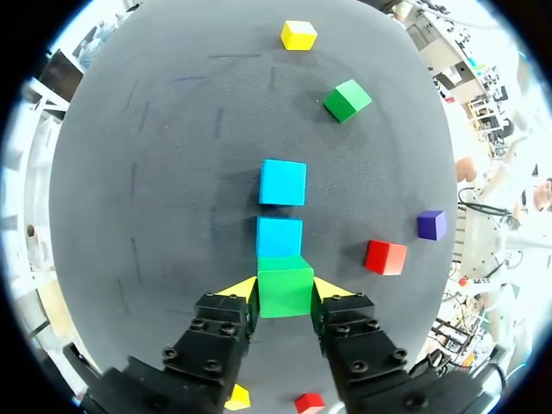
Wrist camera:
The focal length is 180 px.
Query: To centre the purple cube at column 432, row 222 in a zoomed-in view, which direction should the view window pan, right or left?
Result: right
Query: Suppose a gust pushed the blue cube at column 282, row 177 leftward in the camera's view. Would that bring it nearer to the purple cube at column 432, row 222 side to side?
Result: no
